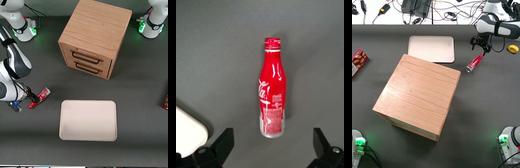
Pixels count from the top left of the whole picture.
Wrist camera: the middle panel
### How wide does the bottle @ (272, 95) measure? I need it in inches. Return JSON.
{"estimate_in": 2.0}

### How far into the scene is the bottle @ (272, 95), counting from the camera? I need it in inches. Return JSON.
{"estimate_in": 9.3}

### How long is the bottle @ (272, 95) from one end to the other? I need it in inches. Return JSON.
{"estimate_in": 7.2}

